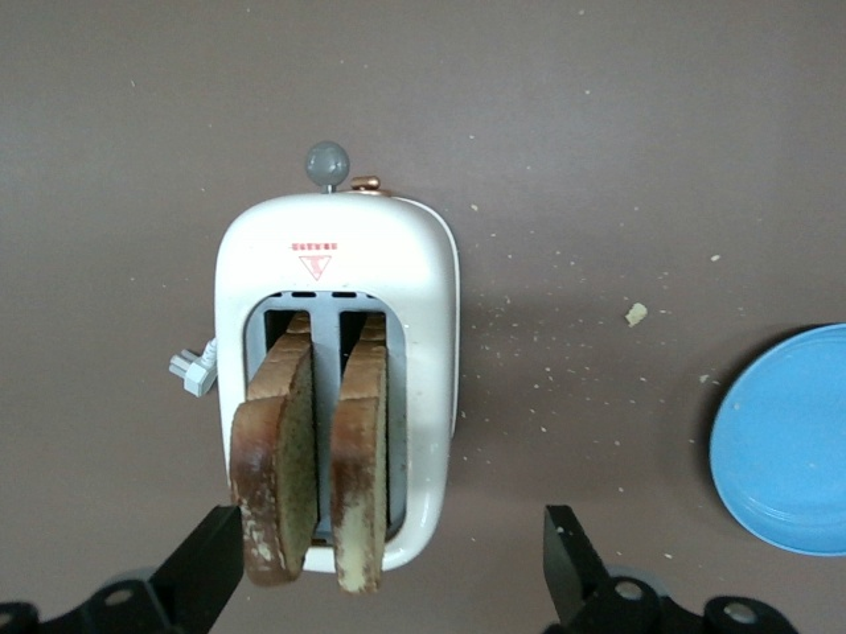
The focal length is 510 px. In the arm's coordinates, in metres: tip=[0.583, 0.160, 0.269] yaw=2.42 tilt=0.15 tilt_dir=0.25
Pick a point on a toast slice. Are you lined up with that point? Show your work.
Toast slice: pixel (360, 461)
Where the gripper would land: (426, 391)
Error right in the image ~ -0.021 m
Error up in the image ~ -0.004 m
Image right, in the arm's axes = (cos(yaw), sin(yaw)) = (cos(2.42), sin(2.42)) = (-0.751, 0.661)
Image up, in the arm's axes = (-sin(yaw), cos(yaw)) = (-0.661, -0.751)
Move = error right * image right + error up * image up = -0.021 * (-0.751, 0.661) + (-0.004) * (-0.661, -0.751) = (0.018, -0.011) m
Goal = tip + move = (0.583, 0.160) + (0.018, -0.011) = (0.601, 0.149) m
Distance to move = sqrt(0.018**2 + (-0.011)**2) = 0.021 m
Lined up (within 0.02 m)? 0.021 >= 0.02, so no
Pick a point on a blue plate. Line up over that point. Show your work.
Blue plate: pixel (780, 428)
Where the gripper would land: (426, 391)
Error right in the image ~ 0.281 m
Error up in the image ~ -0.088 m
Image right, in the arm's axes = (cos(yaw), sin(yaw)) = (cos(2.42), sin(2.42)) = (-0.751, 0.661)
Image up, in the arm's axes = (-sin(yaw), cos(yaw)) = (-0.661, -0.751)
Move = error right * image right + error up * image up = 0.281 * (-0.751, 0.661) + (-0.088) * (-0.661, -0.751) = (-0.153, 0.252) m
Goal = tip + move = (0.583, 0.160) + (-0.153, 0.252) = (0.430, 0.412) m
Distance to move = sqrt((-0.153)**2 + 0.252**2) = 0.295 m
Lined up to begin with (within 0.02 m)? 0.295 >= 0.02, so no
